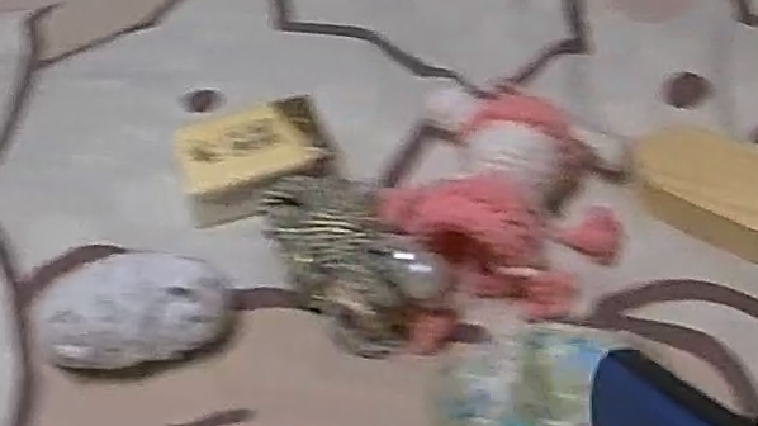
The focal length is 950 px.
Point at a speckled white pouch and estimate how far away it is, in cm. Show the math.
Position in the image: (137, 307)
Opposite edges: (36, 325), (233, 297)
Size in the image = sqrt((233 - 36)^2 + (325 - 297)^2) = 199 px
Real size ≈ 8.2 cm
Depth = focal length * real size / size in the image = 950 * 8.2 / 199 = 39.1 cm
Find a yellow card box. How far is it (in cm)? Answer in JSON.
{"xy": [257, 151], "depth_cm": 44.5}
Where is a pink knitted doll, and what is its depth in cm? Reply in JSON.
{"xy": [498, 197], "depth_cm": 37.1}
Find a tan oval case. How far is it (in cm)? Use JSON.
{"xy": [724, 207], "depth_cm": 38.0}
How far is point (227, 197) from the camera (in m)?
0.436
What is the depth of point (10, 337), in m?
0.399
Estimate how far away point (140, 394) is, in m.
0.368
